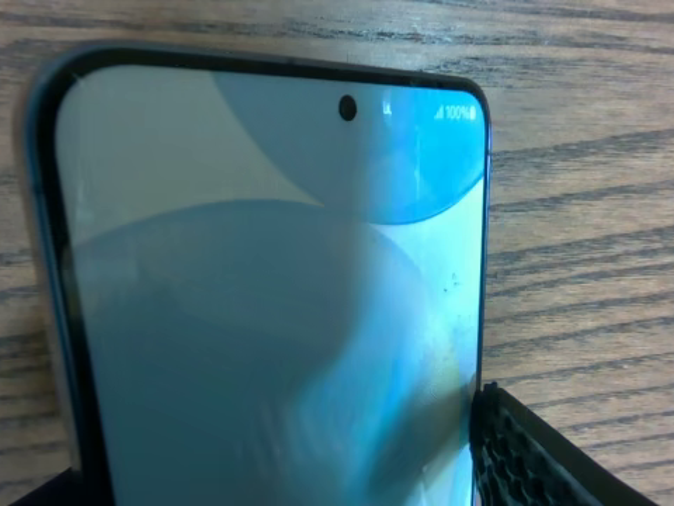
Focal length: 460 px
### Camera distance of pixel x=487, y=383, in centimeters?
Around 10 cm

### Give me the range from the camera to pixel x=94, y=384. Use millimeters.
Around 67 mm

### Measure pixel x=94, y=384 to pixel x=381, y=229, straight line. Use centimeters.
Around 5 cm

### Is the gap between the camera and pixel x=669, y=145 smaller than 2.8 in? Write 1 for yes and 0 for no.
0

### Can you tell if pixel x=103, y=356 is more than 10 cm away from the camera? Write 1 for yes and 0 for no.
0

